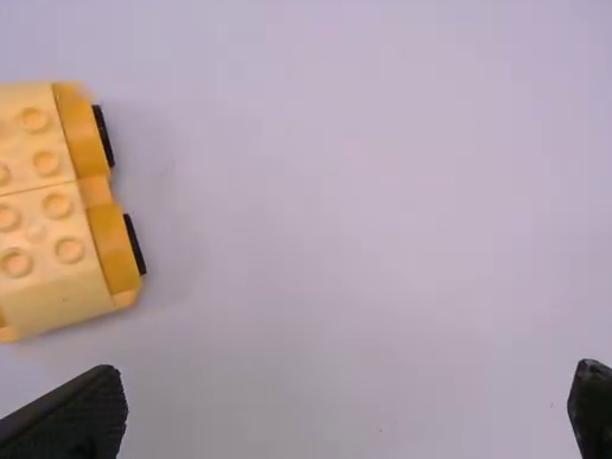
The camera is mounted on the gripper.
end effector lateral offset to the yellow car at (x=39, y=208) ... 11 cm left
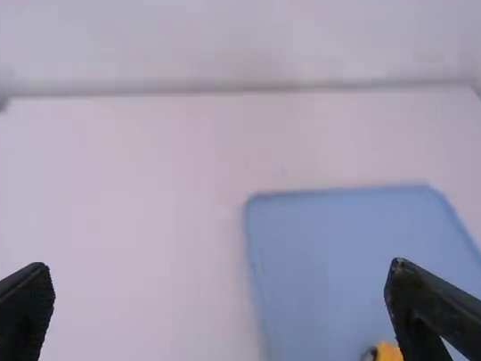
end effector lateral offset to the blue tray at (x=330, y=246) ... 13 cm right
